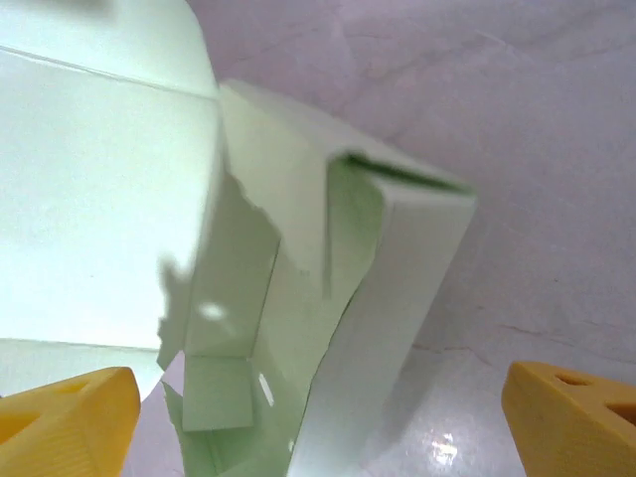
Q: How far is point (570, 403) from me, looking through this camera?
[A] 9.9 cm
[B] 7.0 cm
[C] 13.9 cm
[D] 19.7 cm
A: B
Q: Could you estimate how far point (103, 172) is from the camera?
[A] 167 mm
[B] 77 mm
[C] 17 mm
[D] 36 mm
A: A
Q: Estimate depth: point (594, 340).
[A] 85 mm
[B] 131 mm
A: B
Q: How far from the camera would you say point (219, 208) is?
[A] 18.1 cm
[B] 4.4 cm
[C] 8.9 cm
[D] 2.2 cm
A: A
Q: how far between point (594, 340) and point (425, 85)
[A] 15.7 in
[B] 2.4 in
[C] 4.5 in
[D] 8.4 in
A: C
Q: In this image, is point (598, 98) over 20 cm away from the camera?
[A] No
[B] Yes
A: A
